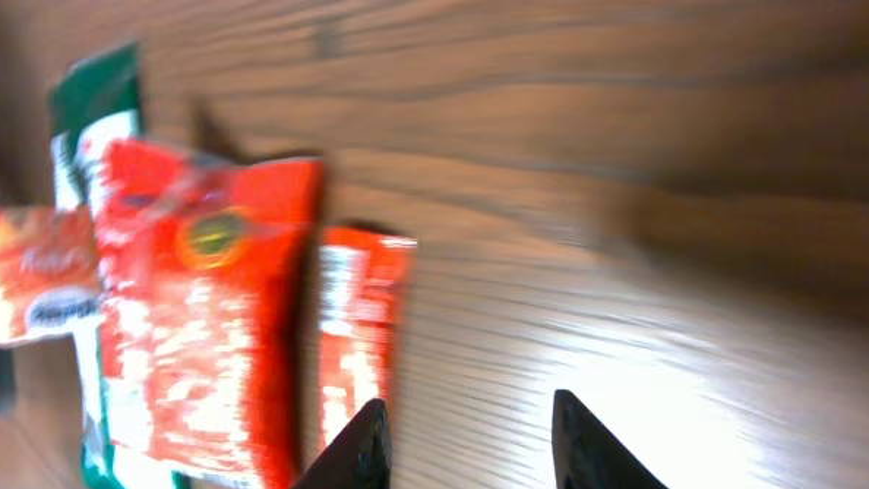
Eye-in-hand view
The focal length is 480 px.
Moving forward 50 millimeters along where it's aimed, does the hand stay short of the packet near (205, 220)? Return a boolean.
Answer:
true
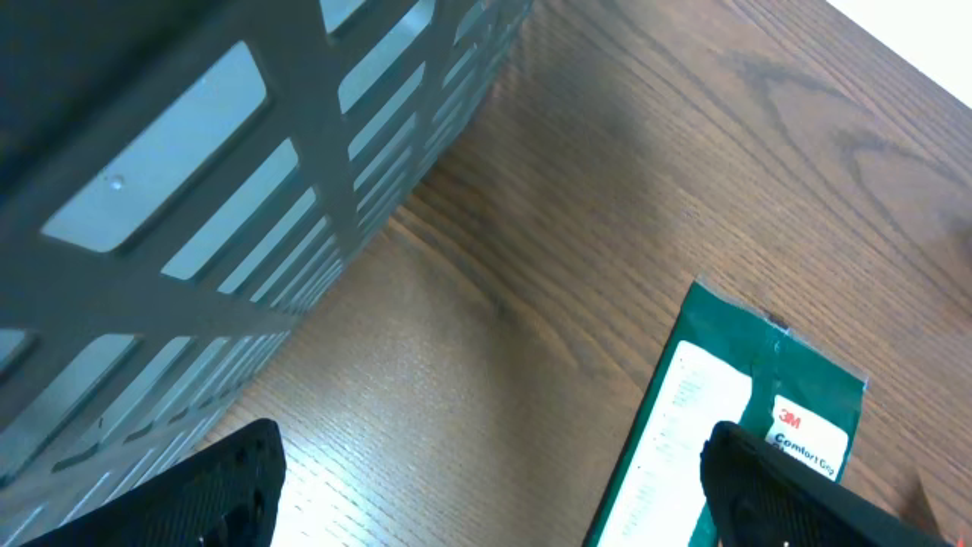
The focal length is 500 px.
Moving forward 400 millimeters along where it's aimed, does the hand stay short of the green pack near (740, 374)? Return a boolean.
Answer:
false
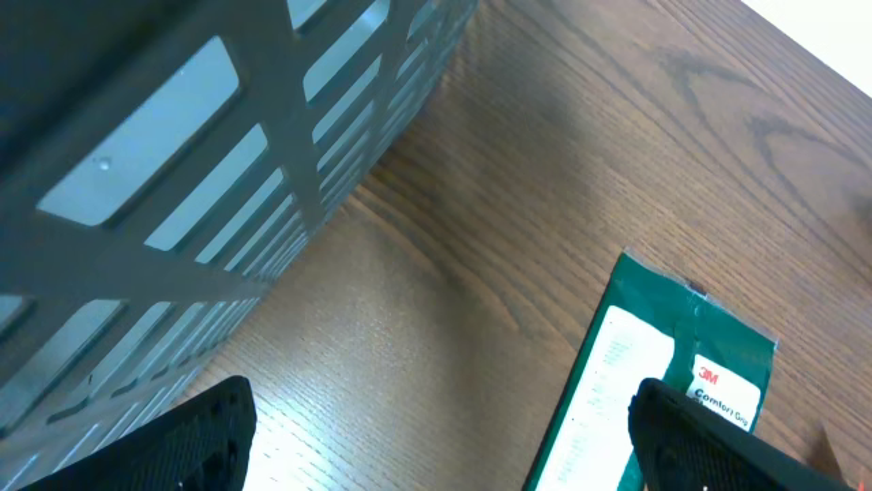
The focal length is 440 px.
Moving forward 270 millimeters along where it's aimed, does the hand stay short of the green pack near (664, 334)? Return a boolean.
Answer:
false
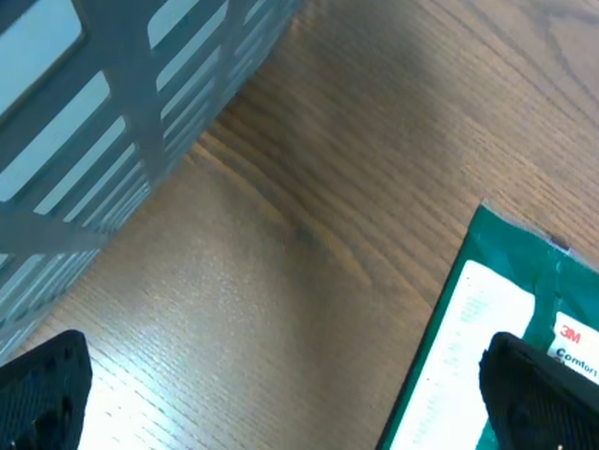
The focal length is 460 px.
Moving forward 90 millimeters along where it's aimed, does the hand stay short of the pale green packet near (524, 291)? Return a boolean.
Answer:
true
